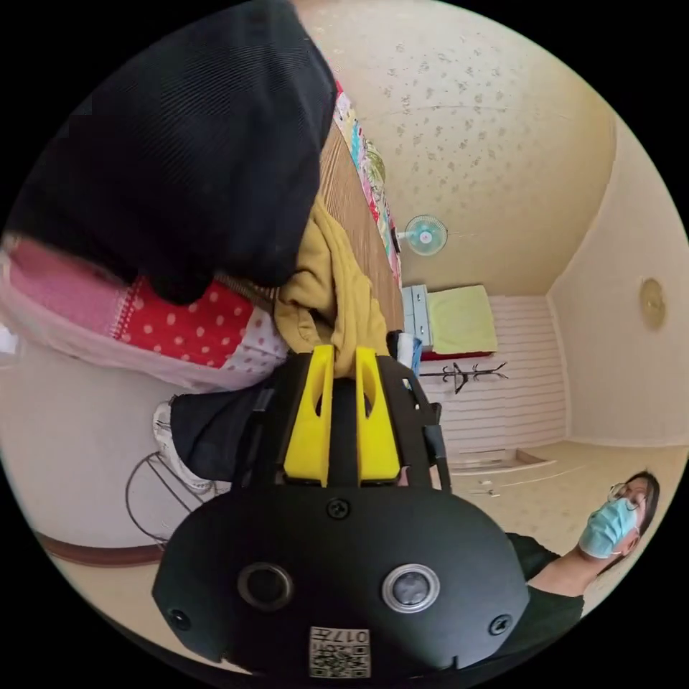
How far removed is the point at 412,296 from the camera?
109.74 inches

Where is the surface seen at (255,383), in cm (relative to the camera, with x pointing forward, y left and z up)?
(29.2, 14.4, -4.9)

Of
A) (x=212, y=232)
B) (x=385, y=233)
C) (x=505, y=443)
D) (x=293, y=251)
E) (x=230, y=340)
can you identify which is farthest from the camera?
(x=505, y=443)

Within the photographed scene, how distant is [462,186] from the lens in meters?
1.286

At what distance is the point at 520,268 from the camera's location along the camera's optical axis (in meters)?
2.085

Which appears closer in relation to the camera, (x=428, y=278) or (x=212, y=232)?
(x=212, y=232)

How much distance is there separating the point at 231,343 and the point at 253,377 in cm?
9.2

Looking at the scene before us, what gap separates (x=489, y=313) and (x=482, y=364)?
75.6 cm

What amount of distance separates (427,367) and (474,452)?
1485mm

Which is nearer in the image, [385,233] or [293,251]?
[293,251]

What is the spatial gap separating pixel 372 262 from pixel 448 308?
2.346 metres

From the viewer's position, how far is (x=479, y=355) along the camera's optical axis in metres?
2.619

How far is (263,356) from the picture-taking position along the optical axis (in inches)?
9.78

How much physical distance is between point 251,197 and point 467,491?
1914 millimetres

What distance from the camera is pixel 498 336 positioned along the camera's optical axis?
8.770ft

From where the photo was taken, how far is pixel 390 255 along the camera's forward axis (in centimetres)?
137.7

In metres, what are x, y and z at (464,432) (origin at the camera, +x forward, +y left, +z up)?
(2.549, -1.710, -1.184)

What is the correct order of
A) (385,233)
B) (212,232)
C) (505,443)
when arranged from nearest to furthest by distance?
(212,232)
(385,233)
(505,443)

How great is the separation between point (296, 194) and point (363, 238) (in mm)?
703

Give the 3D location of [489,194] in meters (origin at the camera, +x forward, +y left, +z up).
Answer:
(1.267, -1.322, 1.475)

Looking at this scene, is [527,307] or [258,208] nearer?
[258,208]

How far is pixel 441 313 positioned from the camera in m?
2.725

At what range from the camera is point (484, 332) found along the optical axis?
247.5 centimetres
